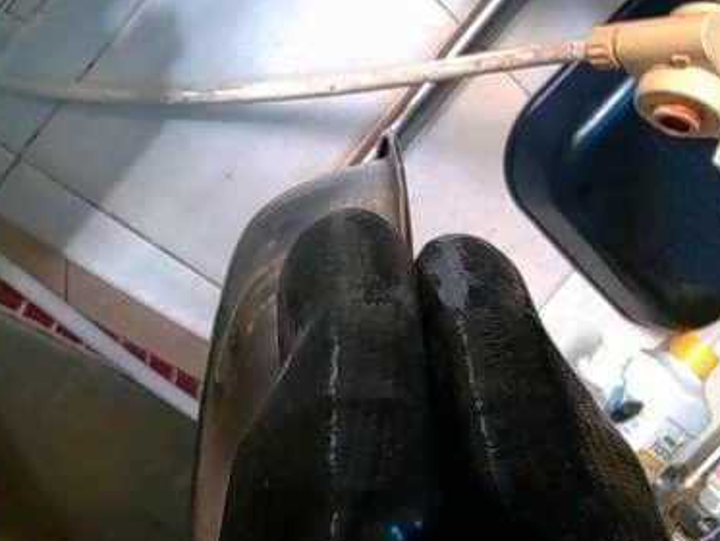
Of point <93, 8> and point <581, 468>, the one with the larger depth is point <93, 8>.
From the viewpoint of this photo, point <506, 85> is fifty-one centimetres away.
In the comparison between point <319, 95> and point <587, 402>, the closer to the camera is point <587, 402>.
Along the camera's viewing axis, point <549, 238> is fifty-seven centimetres out.
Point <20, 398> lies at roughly thirty-nine centimetres from the camera.
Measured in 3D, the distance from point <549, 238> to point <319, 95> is twenty-three centimetres.
